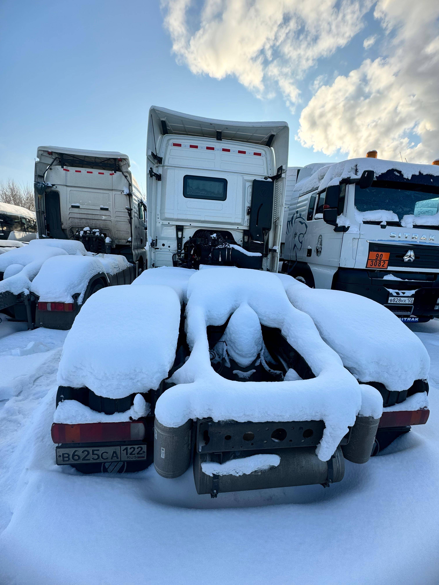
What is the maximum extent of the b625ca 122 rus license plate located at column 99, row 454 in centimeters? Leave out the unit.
58

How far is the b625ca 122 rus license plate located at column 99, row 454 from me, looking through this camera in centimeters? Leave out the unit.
207

